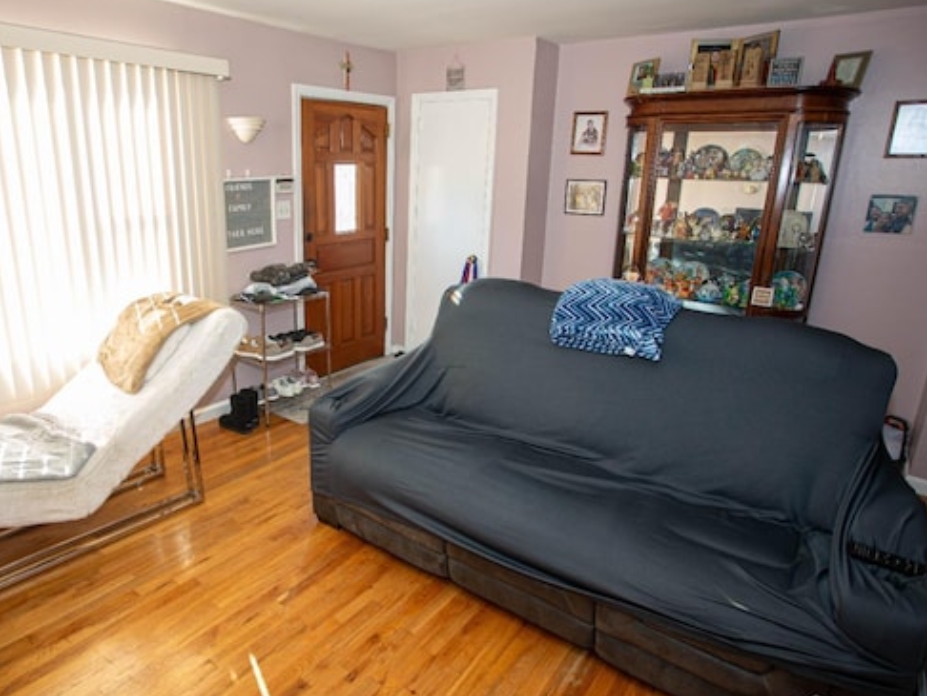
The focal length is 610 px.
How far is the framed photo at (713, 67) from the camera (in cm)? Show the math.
Endpoints: (689, 60), (739, 60)
Physical size: about 28.4 cm
Size in the image = 739 - 689 = 50 px
Depth = focal length * physical size / size in the image = 610 * 28.4 / 50 = 346.5 cm
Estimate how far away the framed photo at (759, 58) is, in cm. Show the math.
Endpoints: (760, 33), (759, 86)
Physical size: about 29.2 cm
Size in the image = sqrt((760 - 759)^2 + (86 - 33)^2) = 53 px
Depth = focal length * physical size / size in the image = 610 * 29.2 / 53 = 336.1 cm
